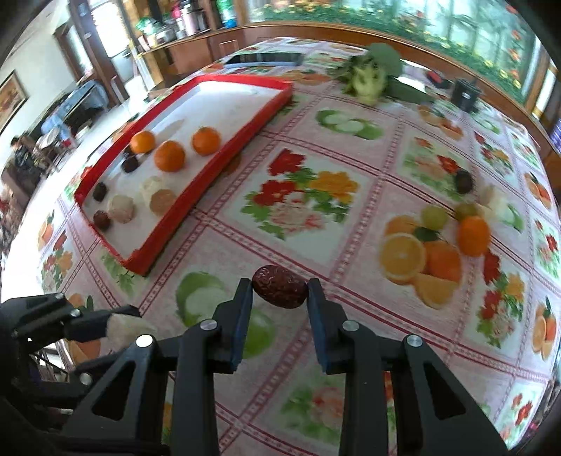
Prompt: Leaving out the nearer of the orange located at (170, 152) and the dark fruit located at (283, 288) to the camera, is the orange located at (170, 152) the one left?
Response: Yes.

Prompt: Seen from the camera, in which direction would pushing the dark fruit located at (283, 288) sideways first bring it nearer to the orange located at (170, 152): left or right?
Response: Left.

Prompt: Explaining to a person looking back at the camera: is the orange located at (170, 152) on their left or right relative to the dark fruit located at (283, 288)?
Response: Right.

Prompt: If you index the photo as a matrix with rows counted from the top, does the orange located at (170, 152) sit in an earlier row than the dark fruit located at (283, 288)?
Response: Yes.

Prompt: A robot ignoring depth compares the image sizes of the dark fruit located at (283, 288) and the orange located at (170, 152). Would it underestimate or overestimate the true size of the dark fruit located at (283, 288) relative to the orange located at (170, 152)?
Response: Overestimate.

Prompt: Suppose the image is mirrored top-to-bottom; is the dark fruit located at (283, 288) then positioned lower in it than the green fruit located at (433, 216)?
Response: No.

